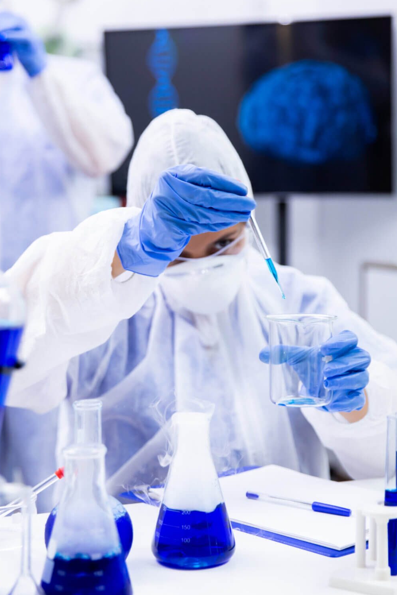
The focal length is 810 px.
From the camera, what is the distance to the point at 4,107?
249cm

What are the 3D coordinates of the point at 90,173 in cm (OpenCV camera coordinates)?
(-33, -38, 245)

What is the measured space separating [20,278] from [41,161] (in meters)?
1.38

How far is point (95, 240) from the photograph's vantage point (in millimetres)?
1084

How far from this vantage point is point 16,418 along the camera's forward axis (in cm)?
220

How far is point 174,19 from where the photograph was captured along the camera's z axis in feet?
11.6

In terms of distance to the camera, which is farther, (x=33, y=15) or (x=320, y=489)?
(x=33, y=15)

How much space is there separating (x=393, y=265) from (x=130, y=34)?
1327 millimetres

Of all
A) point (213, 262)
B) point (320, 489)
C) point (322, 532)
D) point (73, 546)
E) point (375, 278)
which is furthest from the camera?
point (375, 278)

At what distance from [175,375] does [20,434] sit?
2.93ft

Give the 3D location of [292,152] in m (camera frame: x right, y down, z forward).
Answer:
(0.37, -0.58, 3.20)

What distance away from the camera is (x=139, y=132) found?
113 inches

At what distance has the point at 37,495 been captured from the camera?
3.80 ft

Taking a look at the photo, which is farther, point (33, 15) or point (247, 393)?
point (33, 15)

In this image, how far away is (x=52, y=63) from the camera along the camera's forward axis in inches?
91.9

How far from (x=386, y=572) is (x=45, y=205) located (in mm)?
1803

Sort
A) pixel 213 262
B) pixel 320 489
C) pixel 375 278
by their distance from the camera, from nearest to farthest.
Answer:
pixel 320 489 < pixel 213 262 < pixel 375 278

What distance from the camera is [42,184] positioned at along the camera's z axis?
95.5 inches

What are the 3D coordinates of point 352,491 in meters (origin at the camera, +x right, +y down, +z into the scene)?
(0.22, 0.28, 1.18)

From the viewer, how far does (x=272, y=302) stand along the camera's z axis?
1559mm

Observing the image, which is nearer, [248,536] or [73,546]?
[73,546]

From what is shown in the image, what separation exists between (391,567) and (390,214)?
2.75m

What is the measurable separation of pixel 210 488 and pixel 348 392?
1.00 feet
